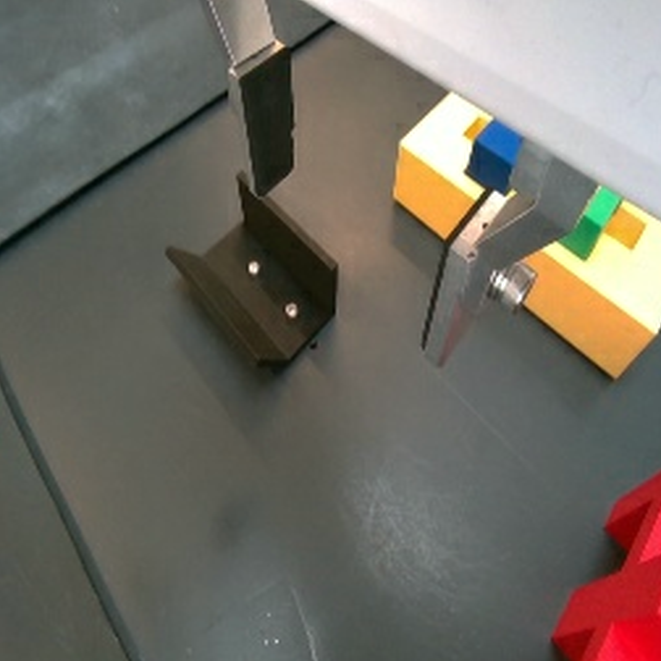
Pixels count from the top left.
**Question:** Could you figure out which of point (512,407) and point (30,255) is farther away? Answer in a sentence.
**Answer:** For point (512,407) versus point (30,255), the deeper object is point (30,255).

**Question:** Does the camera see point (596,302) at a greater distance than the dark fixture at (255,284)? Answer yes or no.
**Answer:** no

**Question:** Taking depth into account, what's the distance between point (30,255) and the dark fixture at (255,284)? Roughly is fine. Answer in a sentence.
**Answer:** The direct distance between point (30,255) and the dark fixture at (255,284) works out to 223 millimeters.

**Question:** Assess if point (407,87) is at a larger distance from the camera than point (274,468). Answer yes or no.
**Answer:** yes

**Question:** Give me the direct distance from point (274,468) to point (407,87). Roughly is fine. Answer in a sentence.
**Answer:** A string stretched from point (274,468) to point (407,87) would measure 385 millimeters.

